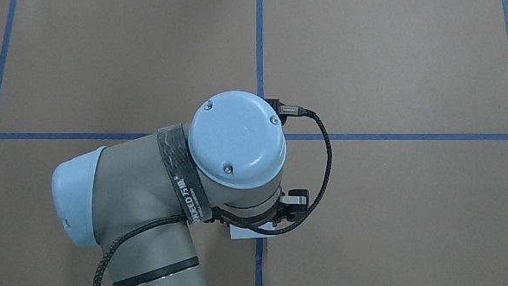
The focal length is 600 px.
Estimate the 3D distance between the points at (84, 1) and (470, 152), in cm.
65.7
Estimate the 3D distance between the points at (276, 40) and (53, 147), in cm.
38.2
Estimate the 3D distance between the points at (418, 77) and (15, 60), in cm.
62.7
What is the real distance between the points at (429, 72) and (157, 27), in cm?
43.8
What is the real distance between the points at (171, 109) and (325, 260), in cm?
32.8
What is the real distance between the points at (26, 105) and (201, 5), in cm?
31.8
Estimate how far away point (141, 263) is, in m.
0.482
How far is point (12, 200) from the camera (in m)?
0.858
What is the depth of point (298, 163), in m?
0.886
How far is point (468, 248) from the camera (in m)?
0.844
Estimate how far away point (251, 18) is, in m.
0.976
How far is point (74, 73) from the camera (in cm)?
93.4
